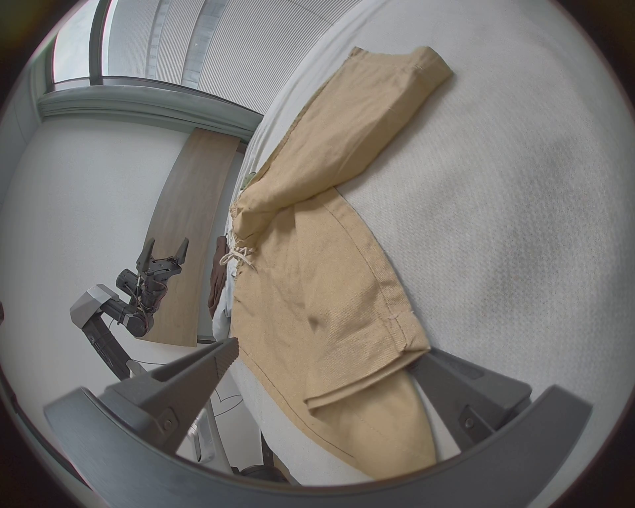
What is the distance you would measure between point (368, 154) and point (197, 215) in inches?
44.54

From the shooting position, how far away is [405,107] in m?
0.08

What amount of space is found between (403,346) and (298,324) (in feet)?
0.39

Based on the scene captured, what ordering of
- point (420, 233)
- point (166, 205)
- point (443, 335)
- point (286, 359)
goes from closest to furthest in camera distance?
point (443, 335) < point (420, 233) < point (286, 359) < point (166, 205)

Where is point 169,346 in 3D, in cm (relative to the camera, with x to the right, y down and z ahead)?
(-81.9, 50.8, 69.3)

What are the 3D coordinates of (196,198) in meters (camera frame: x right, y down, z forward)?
(-0.763, -0.353, 0.928)

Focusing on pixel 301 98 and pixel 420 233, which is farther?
pixel 301 98

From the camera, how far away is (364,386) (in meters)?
0.07

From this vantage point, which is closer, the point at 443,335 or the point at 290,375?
the point at 443,335

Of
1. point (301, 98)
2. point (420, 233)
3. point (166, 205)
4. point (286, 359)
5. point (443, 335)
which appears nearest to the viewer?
point (443, 335)

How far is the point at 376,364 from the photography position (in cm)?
7.4

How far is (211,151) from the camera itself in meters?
1.02

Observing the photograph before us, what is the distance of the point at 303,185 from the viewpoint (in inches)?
6.21

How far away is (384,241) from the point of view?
4.19 inches

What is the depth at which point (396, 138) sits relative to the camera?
0.337 ft

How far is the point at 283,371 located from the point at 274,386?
1.23 inches

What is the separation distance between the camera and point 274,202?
7.72 inches

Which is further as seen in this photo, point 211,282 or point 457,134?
point 211,282

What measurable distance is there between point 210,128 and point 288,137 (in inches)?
48.70

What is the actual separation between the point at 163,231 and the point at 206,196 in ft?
1.14

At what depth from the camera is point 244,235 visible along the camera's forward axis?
0.31 m

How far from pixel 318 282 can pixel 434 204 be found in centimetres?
9.4

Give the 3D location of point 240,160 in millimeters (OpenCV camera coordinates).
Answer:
(-610, -753, 1207)
